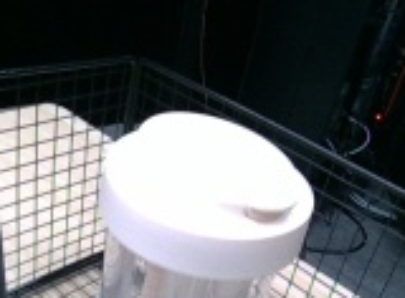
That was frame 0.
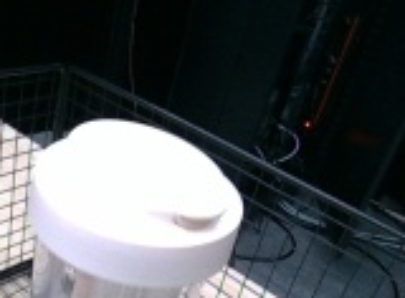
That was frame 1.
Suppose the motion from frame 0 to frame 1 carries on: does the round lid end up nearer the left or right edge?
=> left
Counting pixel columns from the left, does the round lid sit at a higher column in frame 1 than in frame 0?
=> no
